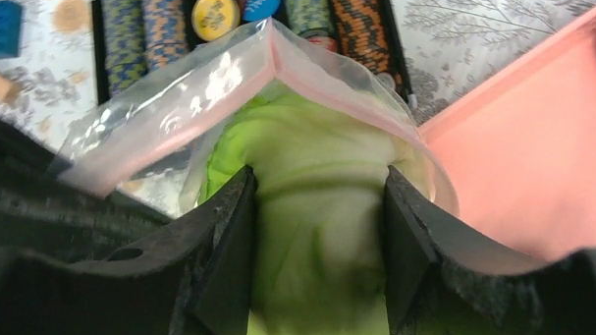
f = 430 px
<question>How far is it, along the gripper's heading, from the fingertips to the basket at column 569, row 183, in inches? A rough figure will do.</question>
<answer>4 in.</answer>
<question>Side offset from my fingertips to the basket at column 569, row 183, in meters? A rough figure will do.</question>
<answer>Right by 0.21 m.</answer>
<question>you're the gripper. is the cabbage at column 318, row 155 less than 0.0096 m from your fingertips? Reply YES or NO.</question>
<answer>NO.</answer>
